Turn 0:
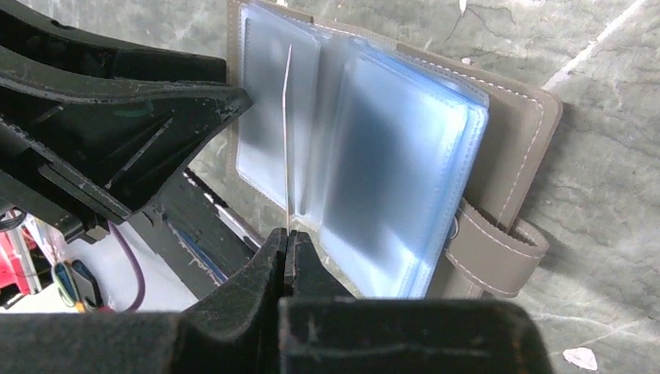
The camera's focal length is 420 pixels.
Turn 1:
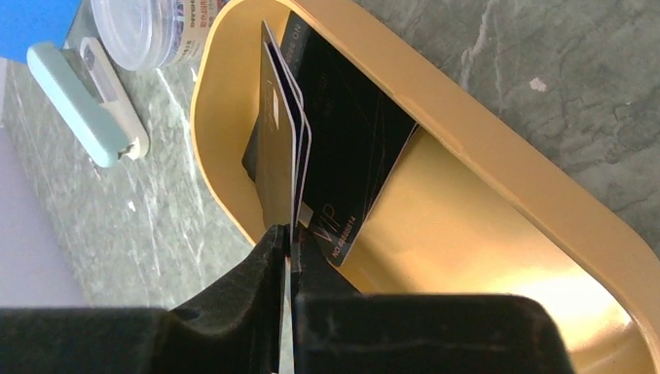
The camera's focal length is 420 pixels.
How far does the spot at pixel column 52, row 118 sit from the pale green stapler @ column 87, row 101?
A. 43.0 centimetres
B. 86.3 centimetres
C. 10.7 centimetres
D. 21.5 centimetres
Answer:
D.
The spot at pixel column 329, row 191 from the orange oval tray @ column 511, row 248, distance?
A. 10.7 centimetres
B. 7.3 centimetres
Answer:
B.
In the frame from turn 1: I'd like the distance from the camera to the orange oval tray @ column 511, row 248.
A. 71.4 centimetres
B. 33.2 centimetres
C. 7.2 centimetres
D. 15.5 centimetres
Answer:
D.
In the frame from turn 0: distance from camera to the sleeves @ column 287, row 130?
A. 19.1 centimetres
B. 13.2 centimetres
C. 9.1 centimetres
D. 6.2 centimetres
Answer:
A.
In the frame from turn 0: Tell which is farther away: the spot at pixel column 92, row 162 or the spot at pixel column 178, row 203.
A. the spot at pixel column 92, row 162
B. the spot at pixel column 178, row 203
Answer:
B.
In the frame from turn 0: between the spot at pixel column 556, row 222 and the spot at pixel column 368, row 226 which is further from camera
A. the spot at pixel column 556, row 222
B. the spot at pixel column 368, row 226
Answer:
B.
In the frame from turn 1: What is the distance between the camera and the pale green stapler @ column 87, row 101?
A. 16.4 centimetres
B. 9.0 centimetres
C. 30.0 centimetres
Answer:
C.
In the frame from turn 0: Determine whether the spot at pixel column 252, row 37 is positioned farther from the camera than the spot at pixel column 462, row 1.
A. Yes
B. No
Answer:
A.
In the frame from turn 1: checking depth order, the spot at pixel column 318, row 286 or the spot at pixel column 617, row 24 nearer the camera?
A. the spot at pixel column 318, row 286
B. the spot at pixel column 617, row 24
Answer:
A.
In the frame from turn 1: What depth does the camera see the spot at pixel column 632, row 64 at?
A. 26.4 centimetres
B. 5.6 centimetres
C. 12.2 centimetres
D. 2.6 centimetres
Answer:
C.
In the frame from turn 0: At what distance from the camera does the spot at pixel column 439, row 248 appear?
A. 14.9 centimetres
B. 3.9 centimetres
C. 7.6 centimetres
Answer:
A.
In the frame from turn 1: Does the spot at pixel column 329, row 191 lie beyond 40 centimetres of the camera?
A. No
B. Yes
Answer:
A.
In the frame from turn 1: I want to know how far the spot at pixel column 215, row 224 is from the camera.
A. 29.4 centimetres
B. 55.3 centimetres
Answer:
A.
